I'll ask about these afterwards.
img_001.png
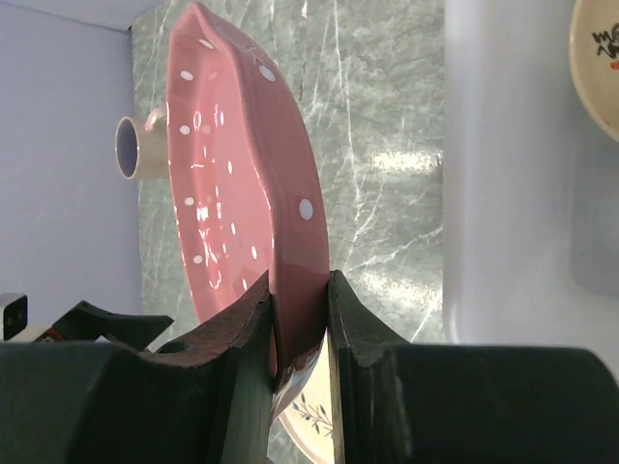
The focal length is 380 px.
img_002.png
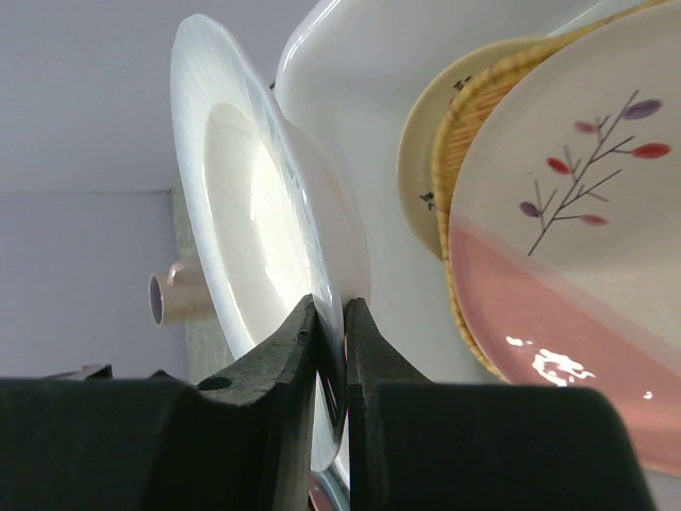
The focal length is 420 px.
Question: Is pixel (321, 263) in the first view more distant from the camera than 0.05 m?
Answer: yes

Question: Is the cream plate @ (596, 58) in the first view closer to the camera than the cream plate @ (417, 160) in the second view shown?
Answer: yes

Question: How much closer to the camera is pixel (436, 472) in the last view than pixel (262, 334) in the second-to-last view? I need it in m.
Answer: 0.054 m

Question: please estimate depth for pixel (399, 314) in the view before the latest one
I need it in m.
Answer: 0.380 m

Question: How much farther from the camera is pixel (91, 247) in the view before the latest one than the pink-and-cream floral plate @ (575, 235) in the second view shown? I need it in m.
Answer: 0.581 m

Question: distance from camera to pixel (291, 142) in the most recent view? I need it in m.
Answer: 0.129 m

